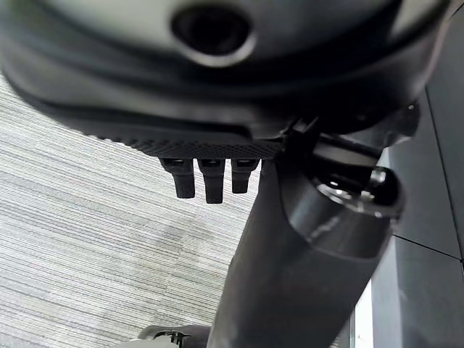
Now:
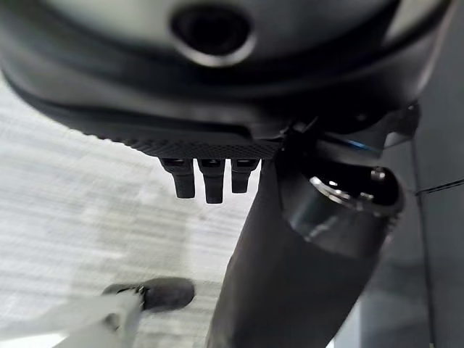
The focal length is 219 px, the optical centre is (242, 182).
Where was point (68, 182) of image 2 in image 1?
[121, 218]
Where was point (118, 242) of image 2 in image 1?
[156, 282]
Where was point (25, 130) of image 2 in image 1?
[92, 168]
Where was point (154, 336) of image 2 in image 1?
out of view
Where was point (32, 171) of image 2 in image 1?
[93, 205]
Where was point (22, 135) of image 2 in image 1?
[90, 172]
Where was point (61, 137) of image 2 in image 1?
[122, 176]
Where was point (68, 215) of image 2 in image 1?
[116, 250]
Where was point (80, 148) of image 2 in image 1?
[136, 187]
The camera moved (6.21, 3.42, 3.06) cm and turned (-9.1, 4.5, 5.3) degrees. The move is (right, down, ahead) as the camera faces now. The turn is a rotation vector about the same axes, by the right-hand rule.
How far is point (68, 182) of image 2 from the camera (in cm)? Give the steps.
Same point in image 1: (121, 218)
Lens distortion: small
Without the rotation = (121, 218) rotated by (9.1, -4.5, -5.3) degrees = (102, 196)
Parallax in x = 102 - 68 = 34 px
Pixels from centre = 102 - 242 = -140 px
Depth = (focal length * move right - pixels from centre * move ahead) / parallax = (219 * 6.21 - (-140) * 3.06) / 34 = (1359.99 - (-428.4)) / 34 = 1788.39 / 34 = 52.6 cm
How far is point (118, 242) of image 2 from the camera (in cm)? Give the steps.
Same point in image 1: (156, 282)
Lens distortion: small
Without the rotation = (156, 282) rotated by (9.1, -4.5, -5.3) degrees = (149, 253)
Parallax in x = 149 - 118 = 31 px
Pixels from centre = 149 - 242 = -93 px
Depth = (focal length * move right - pixels from centre * move ahead) / parallax = (219 * 6.21 - (-93) * 3.06) / 31 = (1359.99 - (-284.58)) / 31 = 1644.57 / 31 = 53.1 cm
